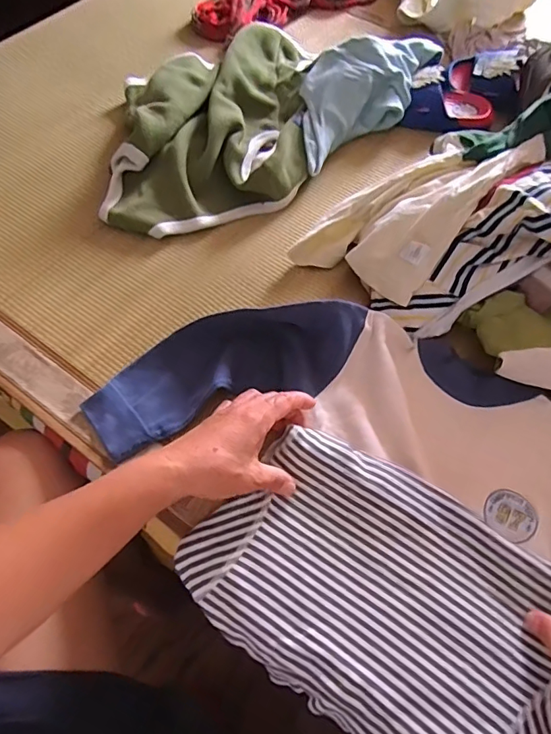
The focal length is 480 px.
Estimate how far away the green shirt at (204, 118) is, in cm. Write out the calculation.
Opposite edges: (244, 27), (243, 218)
Actual span ~ 26.5 cm
Span in the image = sqrt((244 - 243)**2 + (218 - 27)**2) = 191 px
Distance from the camera = focal length * actual span / span in the image = 480 * 26.5 / 191 = 66.6 cm
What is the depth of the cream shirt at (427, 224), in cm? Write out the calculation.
Opposite edges: (379, 295), (541, 135)
Actual span ~ 26.3 cm
Span in the image = sqrt((541 - 379)**2 + (295 - 135)**2) = 228 px
Distance from the camera = focal length * actual span / span in the image = 480 * 26.3 / 228 = 55.4 cm
